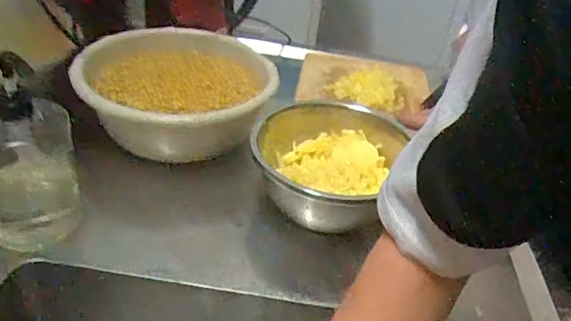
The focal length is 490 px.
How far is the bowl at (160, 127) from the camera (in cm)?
72.6
